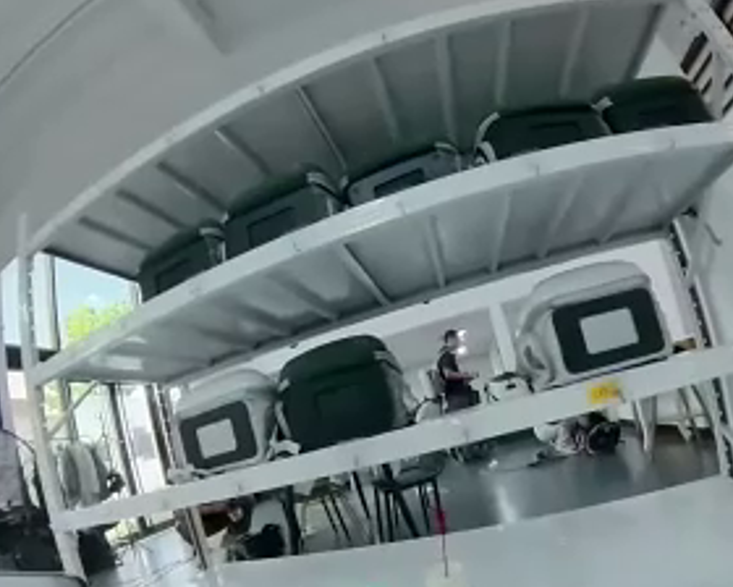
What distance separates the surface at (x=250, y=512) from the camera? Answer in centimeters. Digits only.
293.8
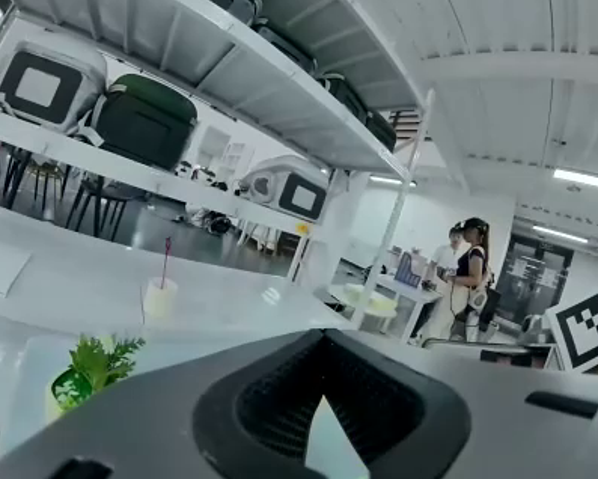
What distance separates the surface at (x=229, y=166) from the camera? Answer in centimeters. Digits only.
470.4
